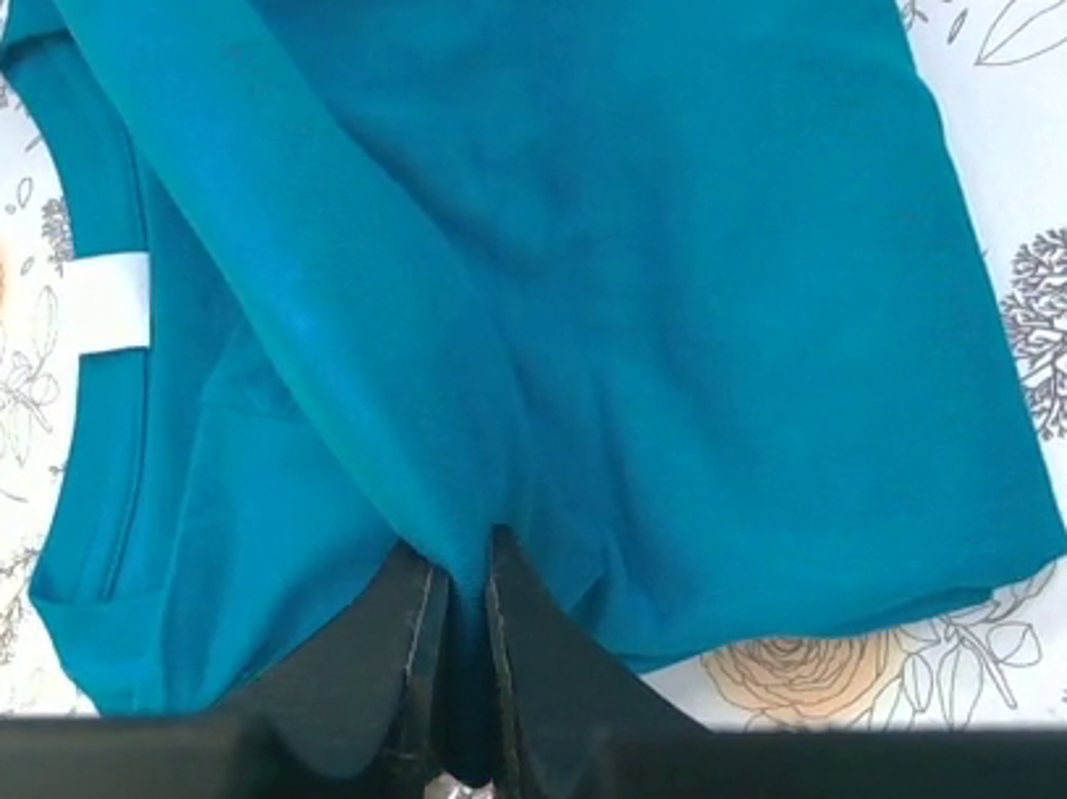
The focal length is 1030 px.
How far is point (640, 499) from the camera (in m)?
0.20
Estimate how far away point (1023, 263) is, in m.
0.21
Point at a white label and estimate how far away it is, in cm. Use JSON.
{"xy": [106, 289], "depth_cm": 26.5}
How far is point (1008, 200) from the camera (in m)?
0.21
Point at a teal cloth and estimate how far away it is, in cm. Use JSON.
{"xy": [502, 108], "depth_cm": 21.7}
